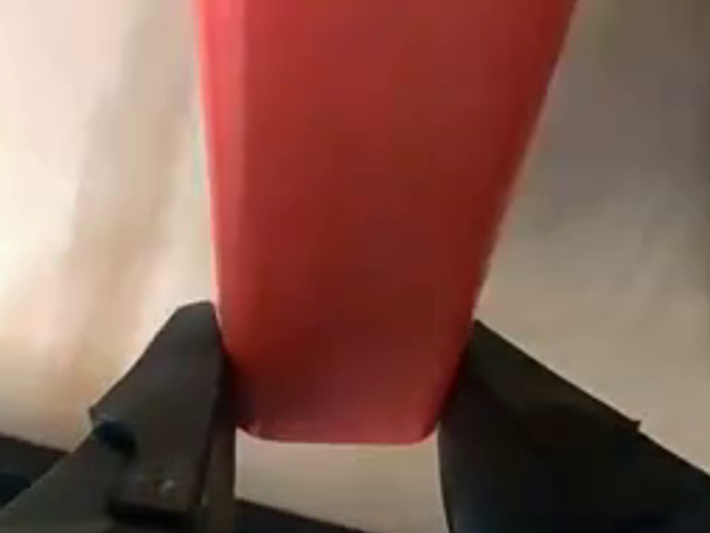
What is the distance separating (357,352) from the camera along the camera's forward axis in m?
0.086

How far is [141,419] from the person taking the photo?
0.077 meters

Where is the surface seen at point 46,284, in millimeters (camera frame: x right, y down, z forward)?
(-46, 3, 132)

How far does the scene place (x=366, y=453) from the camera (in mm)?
157

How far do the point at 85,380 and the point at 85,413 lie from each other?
10 millimetres

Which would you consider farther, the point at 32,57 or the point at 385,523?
the point at 385,523

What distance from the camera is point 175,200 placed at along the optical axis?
11.8cm

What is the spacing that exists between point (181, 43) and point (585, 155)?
0.157 ft

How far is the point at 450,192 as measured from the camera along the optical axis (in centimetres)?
6.7

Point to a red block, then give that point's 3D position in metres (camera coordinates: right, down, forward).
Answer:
(411, 68), at (0.003, -0.013, 0.058)

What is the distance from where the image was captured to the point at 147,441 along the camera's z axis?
73 millimetres

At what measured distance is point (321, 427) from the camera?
3.85 inches

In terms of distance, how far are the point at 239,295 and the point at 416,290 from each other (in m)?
0.015

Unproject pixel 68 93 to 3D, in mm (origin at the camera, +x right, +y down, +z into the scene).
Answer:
(-35, -21, 107)

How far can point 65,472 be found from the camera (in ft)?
0.221

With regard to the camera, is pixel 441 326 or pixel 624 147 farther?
pixel 624 147

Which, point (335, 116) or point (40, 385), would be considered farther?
point (40, 385)
